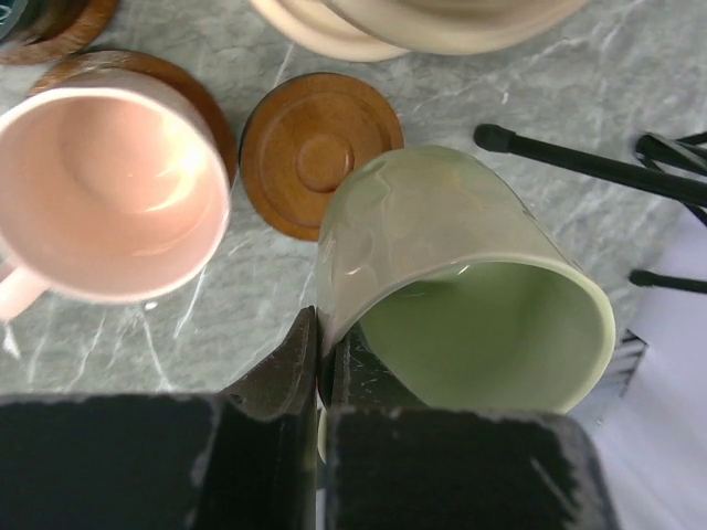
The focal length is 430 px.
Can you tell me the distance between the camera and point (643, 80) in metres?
0.34

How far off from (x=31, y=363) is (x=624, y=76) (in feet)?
1.59

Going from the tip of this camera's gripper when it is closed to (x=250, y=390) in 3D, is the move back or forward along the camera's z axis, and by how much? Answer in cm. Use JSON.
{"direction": "back", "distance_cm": 6.9}

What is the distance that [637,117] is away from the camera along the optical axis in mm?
362

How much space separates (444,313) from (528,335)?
40 millimetres

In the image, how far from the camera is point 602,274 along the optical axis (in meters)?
0.45

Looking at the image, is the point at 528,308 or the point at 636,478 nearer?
the point at 528,308

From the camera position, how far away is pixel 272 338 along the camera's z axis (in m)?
0.34

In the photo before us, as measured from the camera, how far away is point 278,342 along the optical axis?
34.9 centimetres

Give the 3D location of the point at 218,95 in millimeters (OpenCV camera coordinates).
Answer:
(-77, -99, 247)

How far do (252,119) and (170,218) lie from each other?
74 mm

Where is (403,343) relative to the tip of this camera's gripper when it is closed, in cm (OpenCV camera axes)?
(2.7, 1.4, 3.2)

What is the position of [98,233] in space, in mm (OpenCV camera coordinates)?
(-126, -17, 213)

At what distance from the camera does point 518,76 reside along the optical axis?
1.003ft

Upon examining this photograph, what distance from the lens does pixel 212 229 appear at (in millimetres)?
193

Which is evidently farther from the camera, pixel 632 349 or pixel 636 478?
pixel 636 478

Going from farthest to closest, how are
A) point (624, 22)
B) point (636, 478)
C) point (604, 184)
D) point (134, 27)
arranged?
point (636, 478), point (604, 184), point (624, 22), point (134, 27)

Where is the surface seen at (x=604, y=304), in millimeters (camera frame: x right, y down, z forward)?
(69, 10, 118)

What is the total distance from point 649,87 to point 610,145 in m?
0.05

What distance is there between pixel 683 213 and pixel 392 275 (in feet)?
1.58

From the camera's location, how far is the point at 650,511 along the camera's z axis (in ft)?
1.88

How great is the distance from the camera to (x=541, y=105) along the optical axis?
0.32 m

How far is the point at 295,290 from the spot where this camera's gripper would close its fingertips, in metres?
0.18

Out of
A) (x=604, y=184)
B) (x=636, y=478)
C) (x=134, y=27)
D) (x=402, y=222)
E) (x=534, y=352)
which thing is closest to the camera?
(x=402, y=222)

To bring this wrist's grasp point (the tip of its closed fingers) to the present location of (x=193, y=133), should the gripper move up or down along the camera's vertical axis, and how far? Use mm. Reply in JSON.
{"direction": "up", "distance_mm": 69}

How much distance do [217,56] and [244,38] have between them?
19mm
